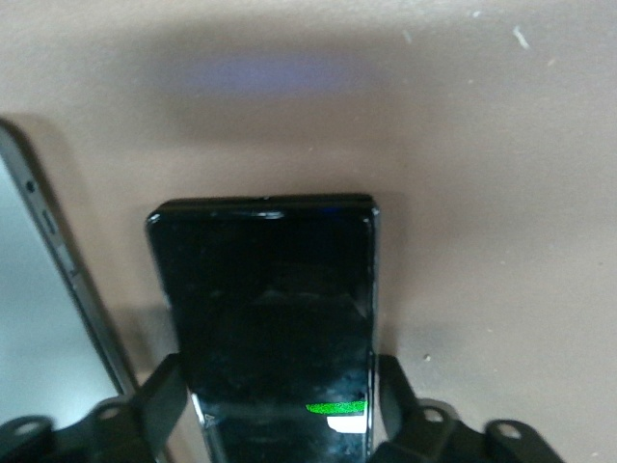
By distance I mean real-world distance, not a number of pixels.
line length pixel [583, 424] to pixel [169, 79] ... 20.1 centimeters
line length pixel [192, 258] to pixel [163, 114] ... 4.4 centimeters
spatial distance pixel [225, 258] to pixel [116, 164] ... 4.4 centimeters
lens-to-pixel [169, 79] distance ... 10.2 centimeters
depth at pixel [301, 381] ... 13.6 centimeters
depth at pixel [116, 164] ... 11.4 centimeters
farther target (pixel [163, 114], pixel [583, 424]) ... pixel [583, 424]
